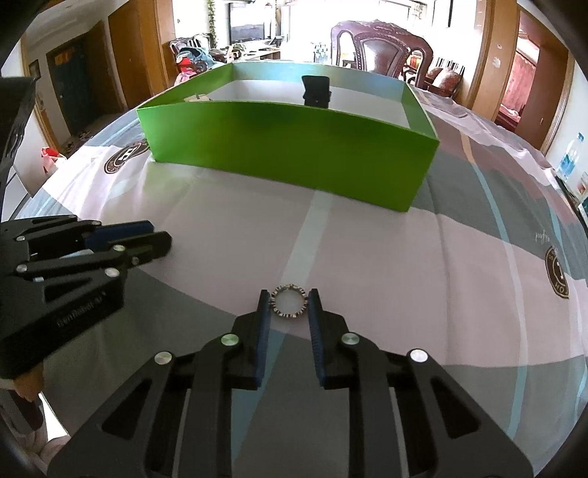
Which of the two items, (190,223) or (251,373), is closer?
(251,373)

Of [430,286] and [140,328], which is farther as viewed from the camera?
[430,286]

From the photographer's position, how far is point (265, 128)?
0.156m

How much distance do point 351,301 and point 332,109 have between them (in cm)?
29.4

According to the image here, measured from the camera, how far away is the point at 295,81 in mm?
285

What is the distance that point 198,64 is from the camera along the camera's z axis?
207.7 centimetres

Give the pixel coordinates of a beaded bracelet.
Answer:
(289,300)

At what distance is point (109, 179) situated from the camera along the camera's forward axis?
21.4 centimetres

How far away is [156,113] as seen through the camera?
0.547ft

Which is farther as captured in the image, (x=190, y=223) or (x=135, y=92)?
(x=135, y=92)

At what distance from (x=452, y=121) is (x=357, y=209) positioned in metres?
0.424

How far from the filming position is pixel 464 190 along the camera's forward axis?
20.7 cm

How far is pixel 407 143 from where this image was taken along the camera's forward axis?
0.129 meters

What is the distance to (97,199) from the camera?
0.192 meters

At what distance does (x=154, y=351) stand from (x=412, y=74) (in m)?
3.365

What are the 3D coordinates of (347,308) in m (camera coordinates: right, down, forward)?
(0.035, 0.042, 0.131)

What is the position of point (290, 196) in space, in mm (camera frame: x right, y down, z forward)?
(0, -36, 188)

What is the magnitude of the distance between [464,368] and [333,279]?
11.6 centimetres
